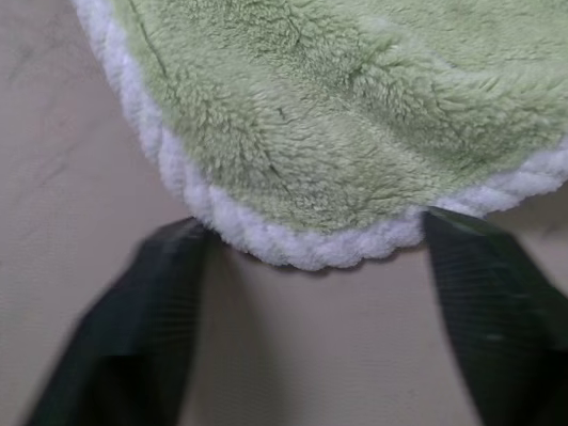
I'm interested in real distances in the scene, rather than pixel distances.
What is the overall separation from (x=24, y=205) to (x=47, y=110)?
0.087 ft

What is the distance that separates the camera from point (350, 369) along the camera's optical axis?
9.7 centimetres

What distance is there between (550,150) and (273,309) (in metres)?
0.073

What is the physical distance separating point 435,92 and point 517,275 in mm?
43

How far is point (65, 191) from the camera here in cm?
10.2

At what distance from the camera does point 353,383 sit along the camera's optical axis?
0.096 metres

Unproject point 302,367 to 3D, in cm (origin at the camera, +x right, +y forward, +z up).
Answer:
(0.4, 9.6, -3.5)

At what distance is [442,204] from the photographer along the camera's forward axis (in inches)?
3.89

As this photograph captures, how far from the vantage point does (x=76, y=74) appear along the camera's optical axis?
0.366 feet

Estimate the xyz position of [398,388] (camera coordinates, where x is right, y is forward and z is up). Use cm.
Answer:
(2.6, 9.7, -3.9)

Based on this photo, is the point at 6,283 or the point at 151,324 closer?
the point at 151,324

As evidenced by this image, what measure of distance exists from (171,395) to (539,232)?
0.096 meters

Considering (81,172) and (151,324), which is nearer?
(151,324)

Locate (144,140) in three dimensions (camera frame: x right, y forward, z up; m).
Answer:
(-0.031, 0.095, 0.016)

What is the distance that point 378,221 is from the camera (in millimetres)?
98

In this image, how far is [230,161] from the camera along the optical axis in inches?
3.64

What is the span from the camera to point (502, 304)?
0.229ft

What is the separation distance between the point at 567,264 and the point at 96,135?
0.405ft

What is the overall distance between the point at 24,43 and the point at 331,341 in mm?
115

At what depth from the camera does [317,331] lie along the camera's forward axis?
0.325ft
